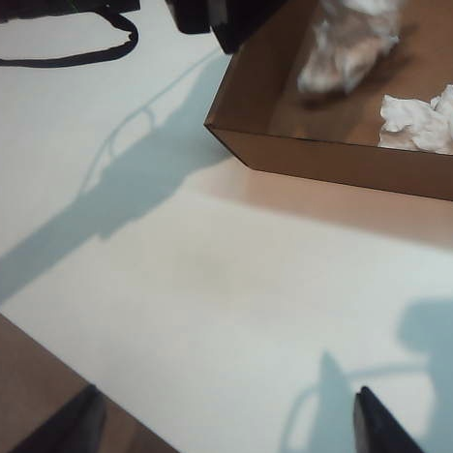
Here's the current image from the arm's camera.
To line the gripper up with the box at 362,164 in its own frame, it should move 6.0 centimeters to the right and 2.1 centimeters down.
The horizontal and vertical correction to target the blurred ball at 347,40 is 5.7 centimeters to the right and 3.4 centimeters up.
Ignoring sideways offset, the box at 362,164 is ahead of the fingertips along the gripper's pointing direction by 18.2 centimeters.
